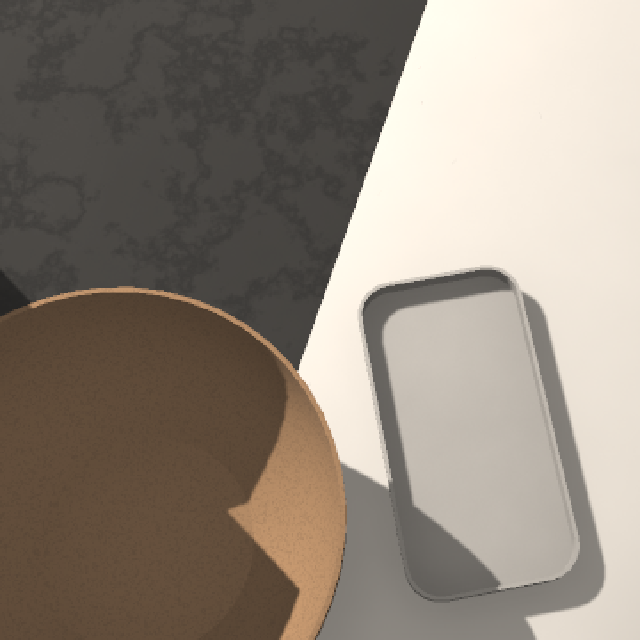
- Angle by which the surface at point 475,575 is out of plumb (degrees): 90
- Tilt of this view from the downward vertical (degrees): 19
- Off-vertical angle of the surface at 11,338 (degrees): 7
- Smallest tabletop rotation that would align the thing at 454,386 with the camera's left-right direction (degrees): 81
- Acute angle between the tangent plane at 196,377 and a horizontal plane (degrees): 52
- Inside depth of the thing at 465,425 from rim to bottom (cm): 1
